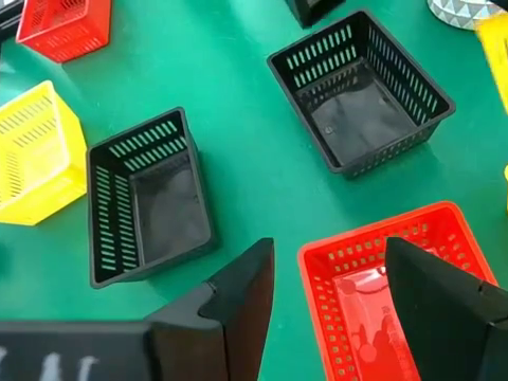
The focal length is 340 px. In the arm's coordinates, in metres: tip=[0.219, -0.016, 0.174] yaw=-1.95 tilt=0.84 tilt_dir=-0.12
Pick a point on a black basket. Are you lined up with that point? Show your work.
Black basket: pixel (372, 105)
Going straight down, the gripper lands at: (373, 310)
Offset right in the image ≈ 0.016 m
Offset up in the image ≈ 0.197 m
Image right, in the arm's axes = (cos(yaw), sin(yaw)) = (cos(-1.95), sin(-1.95)) = (-0.370, -0.929)
Image up, in the arm's axes = (-sin(yaw), cos(yaw)) = (0.929, -0.370)
Move = offset right × image right + offset up × image up = 0.016 × (-0.370, -0.929) + 0.197 × (0.929, -0.370) = (0.177, -0.088) m
New position = tip + move = (0.219, -0.016) + (0.177, -0.088) = (0.396, -0.104) m
Length of the move = √(0.177² + (-0.088)²) = 0.198 m
Lined up (within 0.02 m)? 0.198 ≥ 0.02, so no
